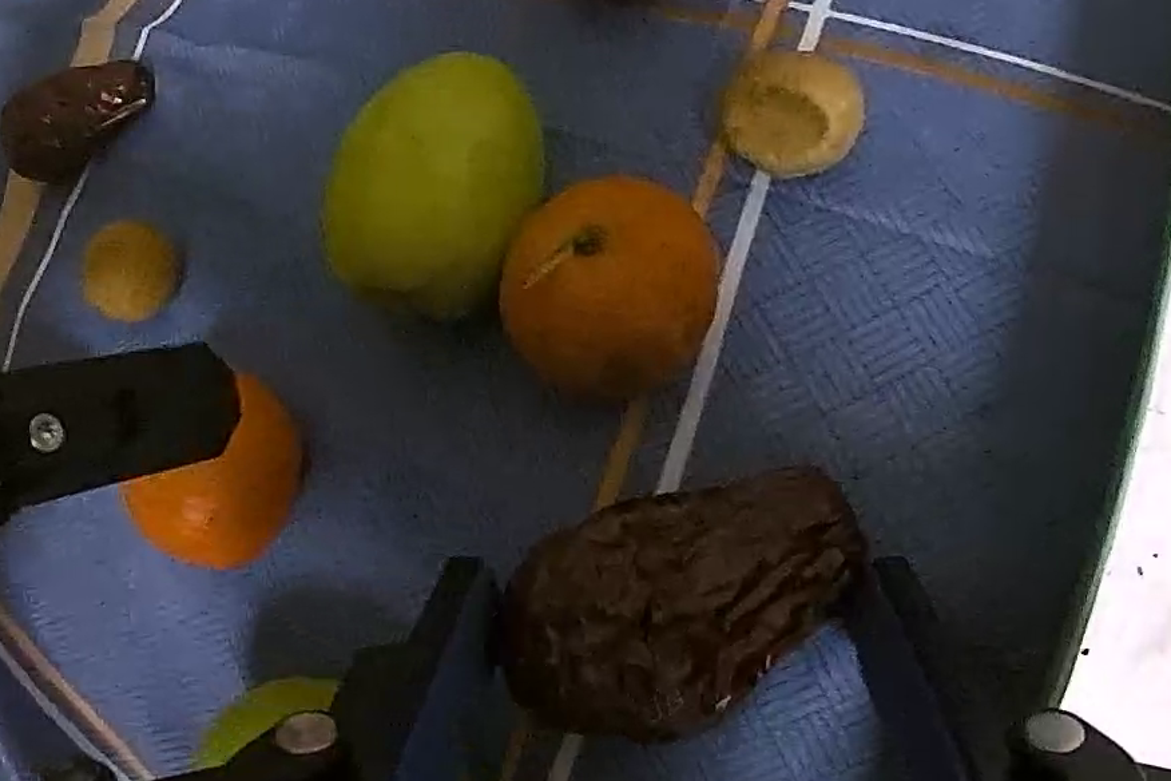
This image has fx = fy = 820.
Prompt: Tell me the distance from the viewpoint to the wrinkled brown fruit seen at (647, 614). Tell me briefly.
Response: 104 mm.

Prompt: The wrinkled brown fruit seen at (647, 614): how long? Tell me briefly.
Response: around 52 mm

